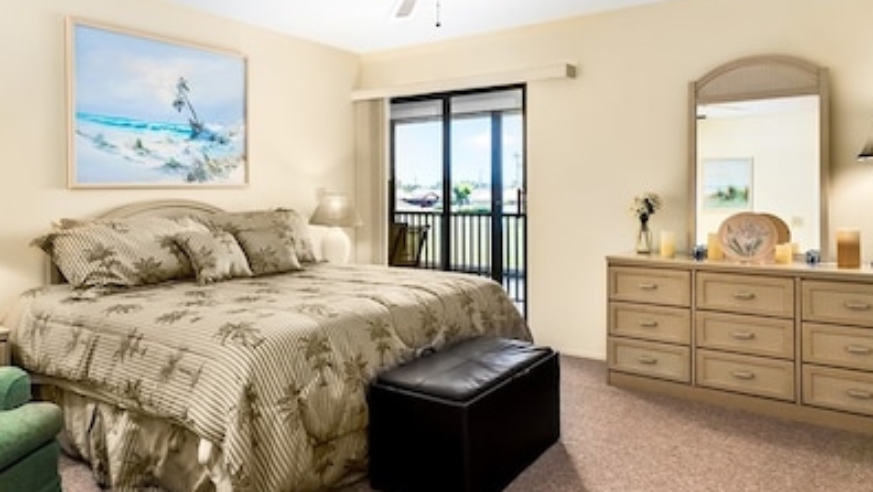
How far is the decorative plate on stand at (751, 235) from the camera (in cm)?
361.3
